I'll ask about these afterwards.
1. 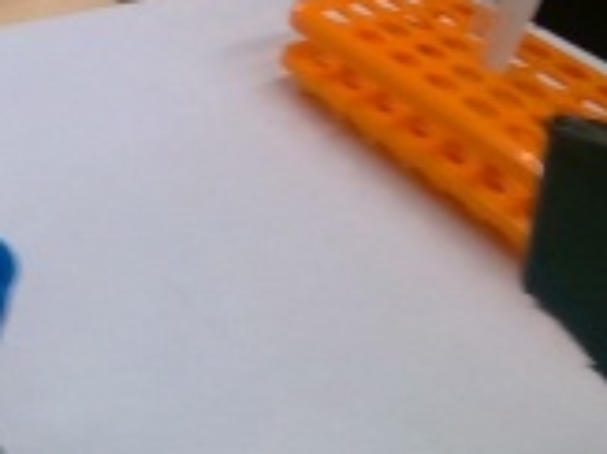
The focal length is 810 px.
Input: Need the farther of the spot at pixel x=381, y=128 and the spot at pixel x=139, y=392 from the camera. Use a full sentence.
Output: Comparing how far the spot at pixel x=381, y=128 and the spot at pixel x=139, y=392 are from the camera, the farther is the spot at pixel x=381, y=128.
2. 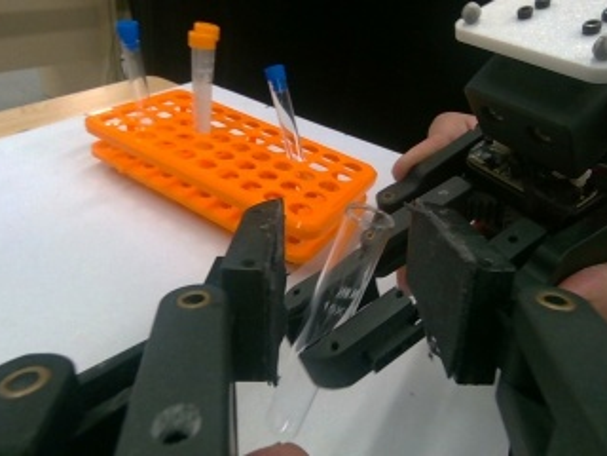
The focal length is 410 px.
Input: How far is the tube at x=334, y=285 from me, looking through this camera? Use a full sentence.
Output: Measured from the camera, the tube at x=334, y=285 is 128 millimeters away.
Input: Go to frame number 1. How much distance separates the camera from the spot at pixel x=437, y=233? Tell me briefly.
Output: The depth of the spot at pixel x=437, y=233 is 391 millimeters.
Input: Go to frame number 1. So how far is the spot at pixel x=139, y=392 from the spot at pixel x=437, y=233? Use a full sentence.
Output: The Euclidean distance from the spot at pixel x=139, y=392 to the spot at pixel x=437, y=233 measures 175 millimeters.
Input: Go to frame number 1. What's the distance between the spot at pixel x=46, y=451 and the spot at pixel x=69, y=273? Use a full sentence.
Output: The estimated distance from the spot at pixel x=69, y=273 to the spot at pixel x=46, y=451 is 75 millimeters.
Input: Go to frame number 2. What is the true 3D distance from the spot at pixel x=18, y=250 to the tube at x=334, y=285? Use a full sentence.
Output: In the real scene, the spot at pixel x=18, y=250 and the tube at x=334, y=285 are separated by 266 millimeters, point to point.
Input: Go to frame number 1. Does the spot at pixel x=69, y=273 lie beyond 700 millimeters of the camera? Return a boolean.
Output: False
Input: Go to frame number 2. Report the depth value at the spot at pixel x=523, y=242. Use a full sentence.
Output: The scene depth at the spot at pixel x=523, y=242 is 132 millimeters.
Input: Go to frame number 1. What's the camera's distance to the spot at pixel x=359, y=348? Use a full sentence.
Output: The distance between the lens and the spot at pixel x=359, y=348 is 319 millimeters.
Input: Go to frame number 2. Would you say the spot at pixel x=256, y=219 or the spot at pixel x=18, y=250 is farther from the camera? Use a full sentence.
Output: Between the spot at pixel x=256, y=219 and the spot at pixel x=18, y=250, the one lying at greater depth is the spot at pixel x=18, y=250.
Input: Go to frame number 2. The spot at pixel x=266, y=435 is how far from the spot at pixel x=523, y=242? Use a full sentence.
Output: The direct distance between the spot at pixel x=523, y=242 and the spot at pixel x=266, y=435 works out to 161 millimeters.
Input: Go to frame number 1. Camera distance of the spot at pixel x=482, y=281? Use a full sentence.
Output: The spot at pixel x=482, y=281 has a depth from the camera of 374 millimeters.
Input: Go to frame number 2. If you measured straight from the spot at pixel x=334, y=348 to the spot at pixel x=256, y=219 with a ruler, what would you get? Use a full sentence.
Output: Measured in 3D, the distance from the spot at pixel x=334, y=348 to the spot at pixel x=256, y=219 is 52 millimeters.
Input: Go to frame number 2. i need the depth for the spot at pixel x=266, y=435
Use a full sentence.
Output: From the lens, the spot at pixel x=266, y=435 is about 215 millimeters away.
